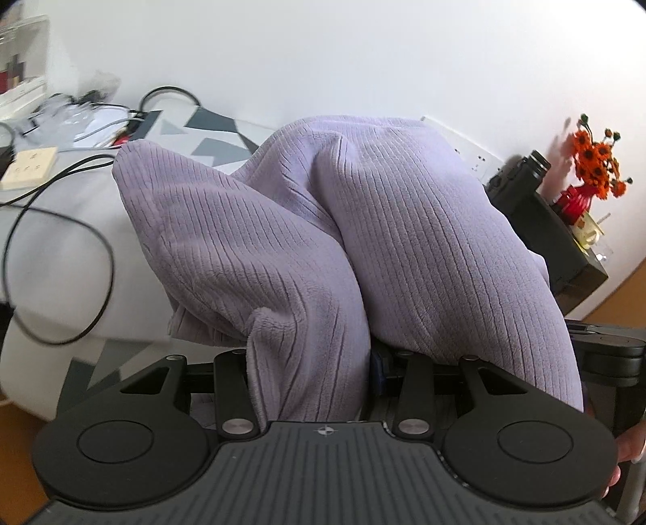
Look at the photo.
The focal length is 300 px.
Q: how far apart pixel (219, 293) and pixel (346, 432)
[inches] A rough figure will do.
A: About 3 inches.
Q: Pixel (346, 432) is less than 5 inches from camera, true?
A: Yes.
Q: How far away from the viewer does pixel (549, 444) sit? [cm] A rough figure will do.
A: About 4 centimetres.
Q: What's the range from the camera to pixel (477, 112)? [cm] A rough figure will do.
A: About 61 centimetres.
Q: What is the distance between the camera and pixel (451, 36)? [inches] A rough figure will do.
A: About 18 inches.
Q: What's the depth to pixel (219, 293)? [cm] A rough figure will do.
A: About 11 centimetres.
